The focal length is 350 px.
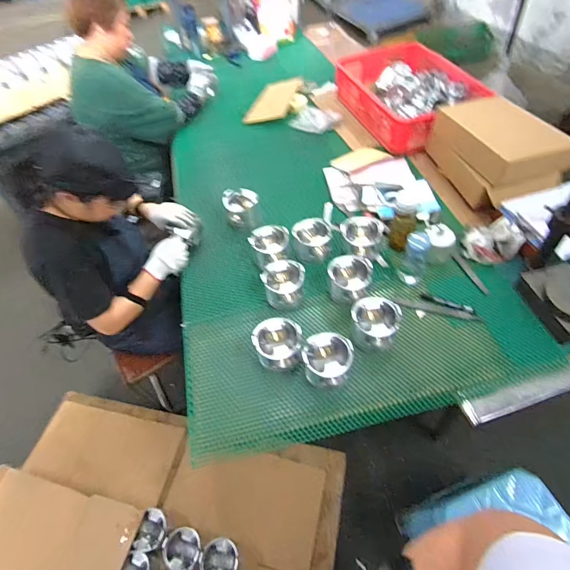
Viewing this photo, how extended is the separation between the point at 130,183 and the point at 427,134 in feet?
3.563

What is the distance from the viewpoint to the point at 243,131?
1.749 m

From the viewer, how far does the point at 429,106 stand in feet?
4.888

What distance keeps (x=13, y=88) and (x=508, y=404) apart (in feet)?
9.493

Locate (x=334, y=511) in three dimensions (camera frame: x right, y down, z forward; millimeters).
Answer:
(172, 788, 1221)

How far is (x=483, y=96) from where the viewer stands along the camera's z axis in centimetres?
147.2

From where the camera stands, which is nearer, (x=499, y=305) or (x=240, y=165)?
(x=499, y=305)

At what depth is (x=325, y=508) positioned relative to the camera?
1224 millimetres

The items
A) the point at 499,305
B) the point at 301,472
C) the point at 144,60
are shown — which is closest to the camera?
the point at 499,305

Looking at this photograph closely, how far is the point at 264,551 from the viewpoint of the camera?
117.8 cm

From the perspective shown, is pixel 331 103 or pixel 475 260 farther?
pixel 331 103

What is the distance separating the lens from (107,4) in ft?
4.789

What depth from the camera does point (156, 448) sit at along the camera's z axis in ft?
4.649

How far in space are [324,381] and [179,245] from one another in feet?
1.954

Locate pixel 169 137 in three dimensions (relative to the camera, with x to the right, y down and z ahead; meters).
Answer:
(-0.538, -0.686, 1.640)

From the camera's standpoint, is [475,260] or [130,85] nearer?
[475,260]

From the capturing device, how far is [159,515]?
113.3 centimetres

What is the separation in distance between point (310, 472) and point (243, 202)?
100.9 cm

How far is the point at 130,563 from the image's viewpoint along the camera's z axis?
1.067 metres

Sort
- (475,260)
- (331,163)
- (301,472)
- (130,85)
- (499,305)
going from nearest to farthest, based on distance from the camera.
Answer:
(499,305) < (475,260) < (301,472) < (331,163) < (130,85)

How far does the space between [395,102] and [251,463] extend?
160.2cm

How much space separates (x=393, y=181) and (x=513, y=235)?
0.444 meters

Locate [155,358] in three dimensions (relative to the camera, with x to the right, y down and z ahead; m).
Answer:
(-0.486, 0.274, 1.318)
